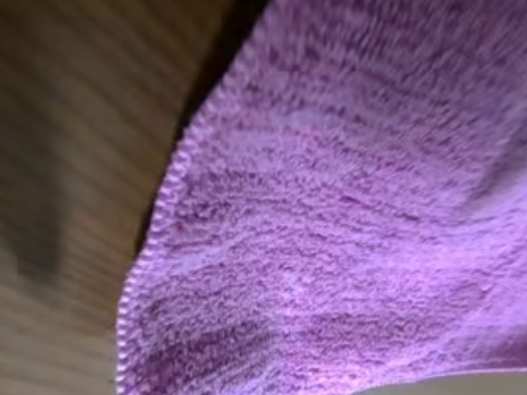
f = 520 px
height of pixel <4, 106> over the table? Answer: Its height is 0in.
